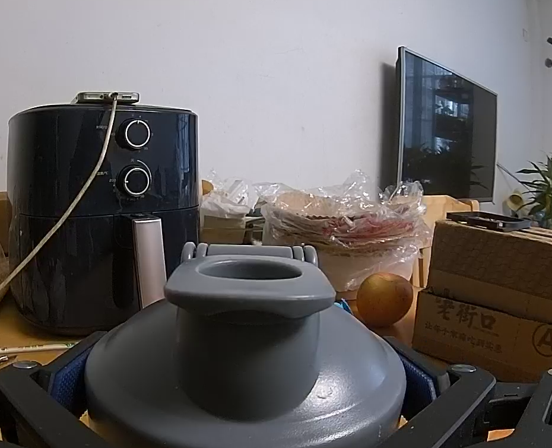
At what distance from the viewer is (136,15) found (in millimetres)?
901

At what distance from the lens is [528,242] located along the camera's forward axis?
41.7 cm

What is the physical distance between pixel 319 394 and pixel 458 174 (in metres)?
1.926

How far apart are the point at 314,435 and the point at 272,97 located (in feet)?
3.902

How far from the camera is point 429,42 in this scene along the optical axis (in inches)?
67.26

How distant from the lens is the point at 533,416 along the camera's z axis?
0.234 ft

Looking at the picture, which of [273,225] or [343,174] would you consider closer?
[273,225]

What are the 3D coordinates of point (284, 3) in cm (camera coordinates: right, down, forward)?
(3.3, -64.5, 117.8)

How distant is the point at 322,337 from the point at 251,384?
23 mm

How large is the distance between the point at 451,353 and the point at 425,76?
4.410ft

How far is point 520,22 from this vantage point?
2501 millimetres

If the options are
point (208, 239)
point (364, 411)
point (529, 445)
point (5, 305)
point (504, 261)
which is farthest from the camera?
point (208, 239)

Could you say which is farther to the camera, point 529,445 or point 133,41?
point 133,41

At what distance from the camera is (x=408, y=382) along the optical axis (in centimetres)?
10.4

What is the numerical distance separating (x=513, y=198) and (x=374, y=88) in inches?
57.91

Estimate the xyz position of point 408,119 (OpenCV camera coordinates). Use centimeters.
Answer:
(48.3, -37.8, 152.3)

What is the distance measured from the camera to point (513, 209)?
8.095 feet

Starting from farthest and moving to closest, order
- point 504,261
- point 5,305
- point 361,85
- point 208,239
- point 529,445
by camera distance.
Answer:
1. point 361,85
2. point 208,239
3. point 5,305
4. point 504,261
5. point 529,445

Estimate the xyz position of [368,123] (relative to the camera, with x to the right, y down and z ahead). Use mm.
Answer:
(327, -351, 1499)

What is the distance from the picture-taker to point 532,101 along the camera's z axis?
2.700m

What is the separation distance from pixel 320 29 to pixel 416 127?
533 mm

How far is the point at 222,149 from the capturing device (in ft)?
3.672

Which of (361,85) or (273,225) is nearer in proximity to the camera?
(273,225)
